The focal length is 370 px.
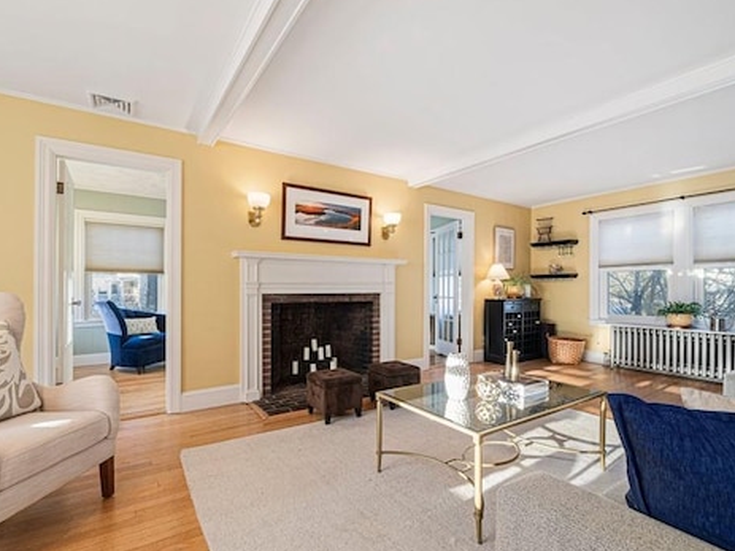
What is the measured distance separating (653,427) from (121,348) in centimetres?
523

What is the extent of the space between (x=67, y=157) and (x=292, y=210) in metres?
1.86

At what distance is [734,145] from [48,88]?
229 inches

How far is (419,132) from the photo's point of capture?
3342 millimetres

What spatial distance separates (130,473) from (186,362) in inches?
46.0

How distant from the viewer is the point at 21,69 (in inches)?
89.4

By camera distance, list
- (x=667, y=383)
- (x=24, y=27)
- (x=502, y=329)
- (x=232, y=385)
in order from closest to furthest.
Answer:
(x=24, y=27)
(x=232, y=385)
(x=667, y=383)
(x=502, y=329)

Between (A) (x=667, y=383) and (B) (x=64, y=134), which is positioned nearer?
(B) (x=64, y=134)

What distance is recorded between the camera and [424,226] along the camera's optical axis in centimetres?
483

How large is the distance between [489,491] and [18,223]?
11.6ft

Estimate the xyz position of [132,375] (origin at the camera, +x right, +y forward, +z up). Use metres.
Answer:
(-2.91, 4.30, -1.24)

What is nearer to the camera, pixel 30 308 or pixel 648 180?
pixel 30 308

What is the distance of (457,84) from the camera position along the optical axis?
102 inches

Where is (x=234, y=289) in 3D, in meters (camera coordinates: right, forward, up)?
(-1.27, 3.36, -0.14)

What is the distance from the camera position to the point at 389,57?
227 cm

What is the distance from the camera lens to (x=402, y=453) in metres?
2.16

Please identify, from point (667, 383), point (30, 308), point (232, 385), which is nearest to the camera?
point (30, 308)

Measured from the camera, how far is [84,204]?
488 centimetres

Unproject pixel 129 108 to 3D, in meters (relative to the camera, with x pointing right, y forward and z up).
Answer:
(-1.83, 2.75, 1.27)

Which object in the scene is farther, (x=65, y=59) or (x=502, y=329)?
(x=502, y=329)

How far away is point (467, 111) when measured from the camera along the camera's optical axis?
9.78ft

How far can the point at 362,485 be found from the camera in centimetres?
193

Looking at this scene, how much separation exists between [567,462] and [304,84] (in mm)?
2946
